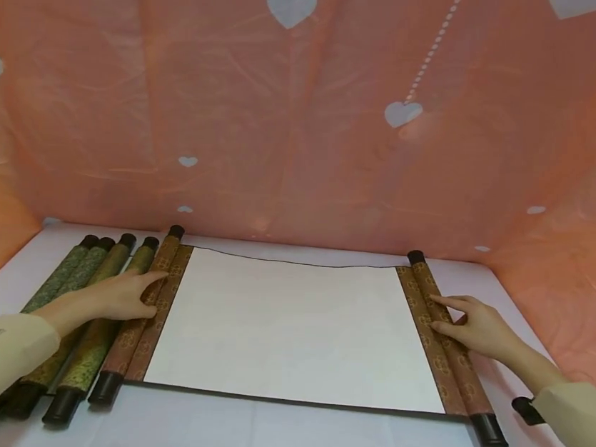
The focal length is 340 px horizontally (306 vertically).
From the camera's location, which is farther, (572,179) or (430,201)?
(430,201)

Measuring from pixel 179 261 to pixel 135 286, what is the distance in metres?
0.166

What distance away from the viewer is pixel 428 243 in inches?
31.26

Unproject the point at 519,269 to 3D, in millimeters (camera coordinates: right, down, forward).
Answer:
(448, 104, 744)

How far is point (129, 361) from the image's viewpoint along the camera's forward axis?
465 mm

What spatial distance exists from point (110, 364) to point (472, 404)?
19.87 inches

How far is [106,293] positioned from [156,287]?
0.146m

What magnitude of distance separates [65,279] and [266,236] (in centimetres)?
39.9

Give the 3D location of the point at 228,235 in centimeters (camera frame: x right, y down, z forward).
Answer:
(-15.7, 3.1, 75.1)

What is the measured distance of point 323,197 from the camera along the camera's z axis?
0.659 m

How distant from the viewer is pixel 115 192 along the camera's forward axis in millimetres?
628

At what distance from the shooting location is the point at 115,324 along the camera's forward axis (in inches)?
19.80

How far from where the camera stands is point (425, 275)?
2.269 feet

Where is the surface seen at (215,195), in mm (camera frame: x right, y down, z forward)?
(-157, -59, 631)

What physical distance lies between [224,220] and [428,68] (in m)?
0.461

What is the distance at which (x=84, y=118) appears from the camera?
0.488 metres

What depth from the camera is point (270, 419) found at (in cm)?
46.7

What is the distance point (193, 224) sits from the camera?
71.6 cm

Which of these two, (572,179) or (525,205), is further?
(525,205)

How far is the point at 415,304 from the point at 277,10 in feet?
1.862
